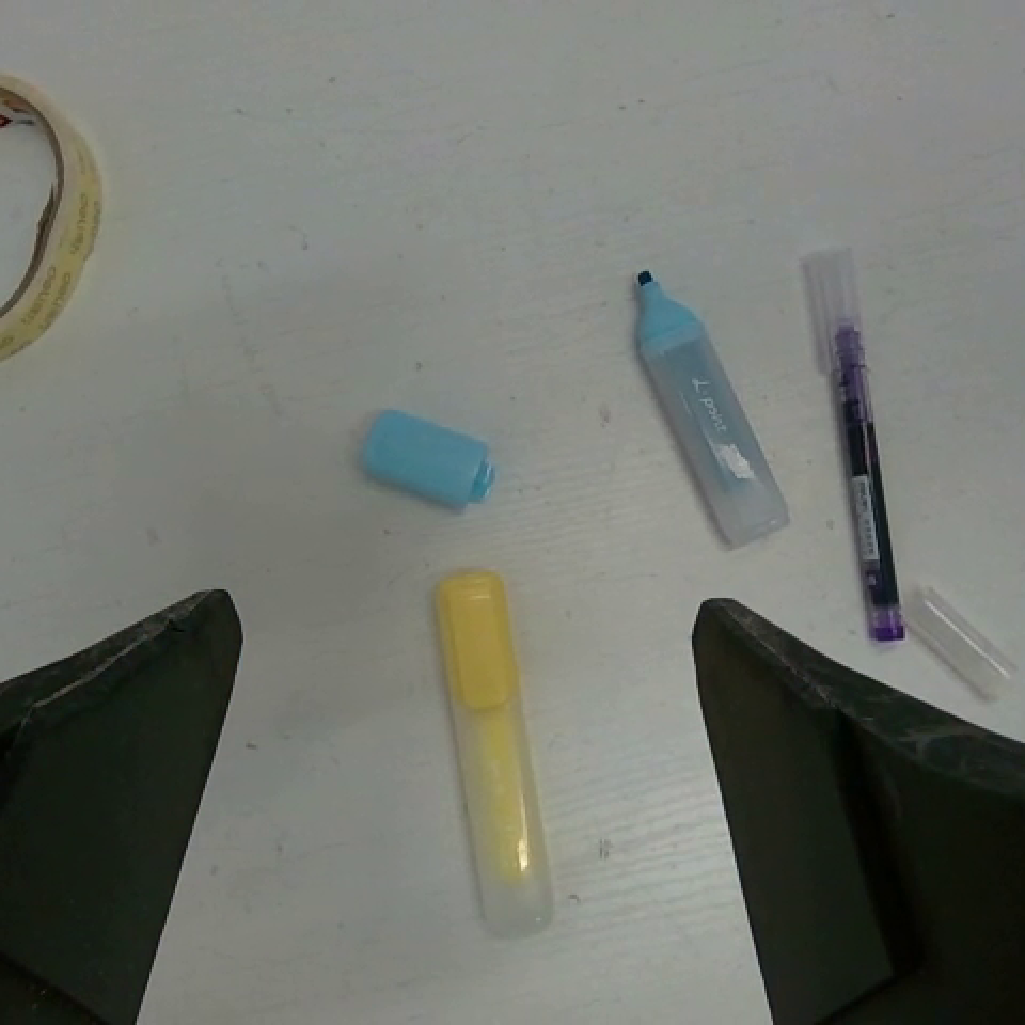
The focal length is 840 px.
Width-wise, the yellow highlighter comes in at 0.023 m.
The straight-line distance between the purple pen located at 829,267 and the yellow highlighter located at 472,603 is 0.181 m.
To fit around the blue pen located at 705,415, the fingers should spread 0.023 m.
